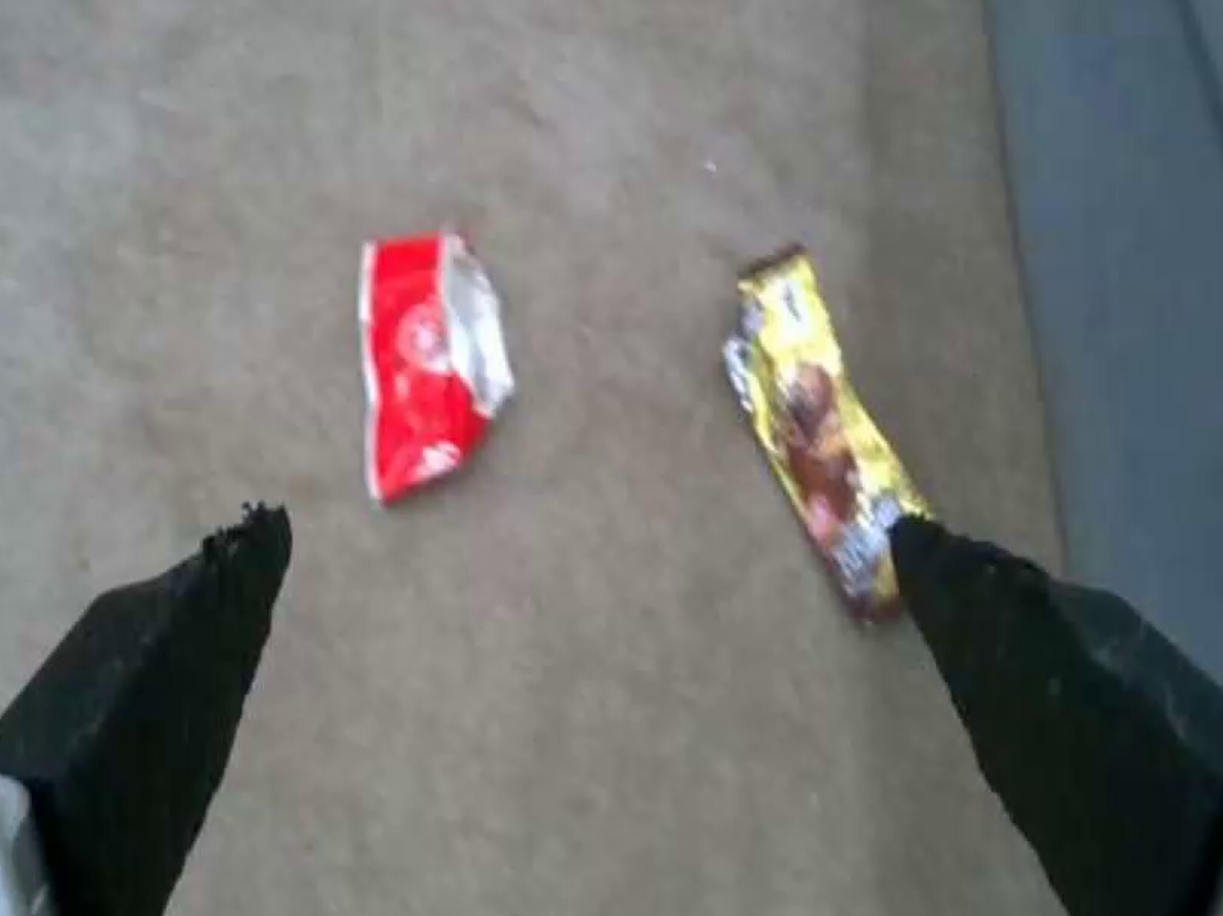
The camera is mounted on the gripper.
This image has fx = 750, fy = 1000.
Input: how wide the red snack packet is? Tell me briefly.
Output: The red snack packet measures 3.8 in across.
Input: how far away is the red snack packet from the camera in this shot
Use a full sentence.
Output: The range from the camera to the red snack packet is 18.9 in.
